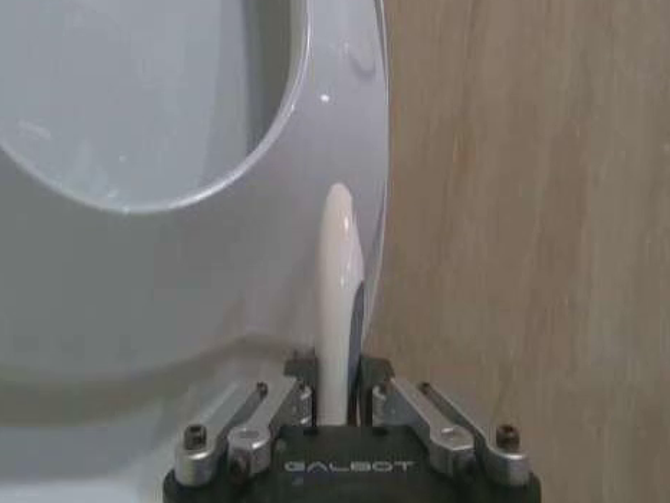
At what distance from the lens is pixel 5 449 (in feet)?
0.706

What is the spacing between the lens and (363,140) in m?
0.308

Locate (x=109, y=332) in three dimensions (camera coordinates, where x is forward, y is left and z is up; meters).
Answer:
(0.216, 0.105, -0.028)

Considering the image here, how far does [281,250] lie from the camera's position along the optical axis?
0.271 m

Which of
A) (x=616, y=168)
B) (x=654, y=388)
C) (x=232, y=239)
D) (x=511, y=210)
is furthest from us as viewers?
(x=511, y=210)

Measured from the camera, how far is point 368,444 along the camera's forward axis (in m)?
0.134

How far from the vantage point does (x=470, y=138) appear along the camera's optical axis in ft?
2.153

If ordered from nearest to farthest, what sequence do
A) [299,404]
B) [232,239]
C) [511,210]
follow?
[299,404] < [232,239] < [511,210]

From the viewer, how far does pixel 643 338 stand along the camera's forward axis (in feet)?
1.605

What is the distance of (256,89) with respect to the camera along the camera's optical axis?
0.331m

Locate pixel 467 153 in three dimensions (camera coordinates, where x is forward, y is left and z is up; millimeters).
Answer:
(657, -185, 104)

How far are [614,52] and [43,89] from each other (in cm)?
58.1

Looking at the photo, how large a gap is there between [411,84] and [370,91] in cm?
45.1

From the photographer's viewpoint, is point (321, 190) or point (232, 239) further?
point (321, 190)

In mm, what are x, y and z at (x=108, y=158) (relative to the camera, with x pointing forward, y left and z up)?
(273, 135, 41)

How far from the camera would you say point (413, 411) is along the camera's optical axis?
14.8cm

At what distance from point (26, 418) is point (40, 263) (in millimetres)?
70

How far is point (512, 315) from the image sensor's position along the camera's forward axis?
583mm

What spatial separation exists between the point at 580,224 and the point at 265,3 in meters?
0.410

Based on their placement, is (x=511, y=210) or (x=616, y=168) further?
(x=511, y=210)

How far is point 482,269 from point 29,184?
1.765 ft

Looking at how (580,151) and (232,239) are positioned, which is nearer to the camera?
(232,239)

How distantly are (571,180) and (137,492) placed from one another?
518 mm
